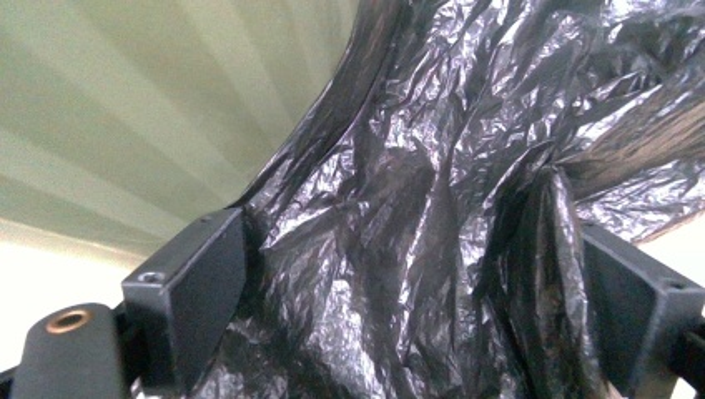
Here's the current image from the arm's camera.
Input: Checking: how far is pixel x=30, y=280 from my camera right now? Roughly is fine.
Output: 14 cm
